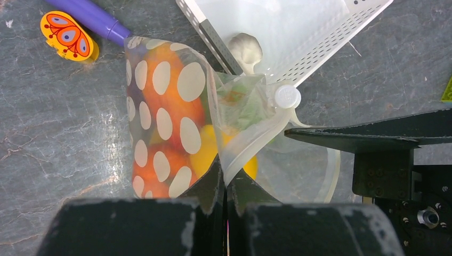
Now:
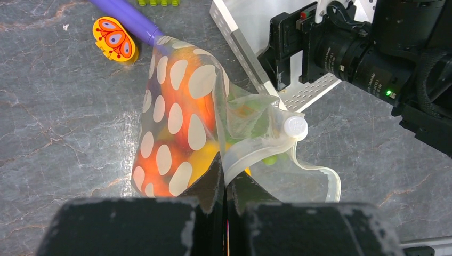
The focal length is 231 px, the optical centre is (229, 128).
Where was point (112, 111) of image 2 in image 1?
[76, 115]
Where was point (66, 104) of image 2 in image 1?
[22, 110]
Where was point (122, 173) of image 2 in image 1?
[94, 179]
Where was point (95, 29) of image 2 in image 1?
[43, 25]
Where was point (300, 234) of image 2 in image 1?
on the gripper
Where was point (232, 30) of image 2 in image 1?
[199, 21]
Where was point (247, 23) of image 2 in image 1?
[216, 11]
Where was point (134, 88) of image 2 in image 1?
[98, 88]
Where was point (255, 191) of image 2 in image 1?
on the gripper
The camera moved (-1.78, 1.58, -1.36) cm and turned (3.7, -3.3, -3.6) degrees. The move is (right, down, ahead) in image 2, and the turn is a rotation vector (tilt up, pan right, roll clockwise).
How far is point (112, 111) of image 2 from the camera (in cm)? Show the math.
Match in image 1: (76, 115)
Lens distortion: small
With the camera's turn undone = (76, 115) rotated by (-3.7, 3.3, 3.6) degrees = (95, 121)
Shift in x = 95 − 112 = -17 px
Pixels from centre = 95 − 229 = -134 px
Depth = (focal length × move right − pixels from centre × move ahead) / shift = (231 × (-1.78) − (-134) × (-1.36)) / (-17) = (-411.18 − 182.24) / (-17) = -593.42 / (-17) = 34.9 cm
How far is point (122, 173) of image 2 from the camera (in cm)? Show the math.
Match in image 1: (94, 179)
Lens distortion: small
With the camera's turn undone = (94, 179) rotated by (-3.7, 3.3, 3.6) degrees = (106, 185)
Shift in x = 106 − 122 = -16 px
Pixels from centre = 106 − 229 = -123 px
Depth = (focal length × move right − pixels from centre × move ahead) / shift = (231 × (-1.78) − (-123) × (-1.36)) / (-16) = (-411.18 − 167.28) / (-16) = -578.46 / (-16) = 36.2 cm
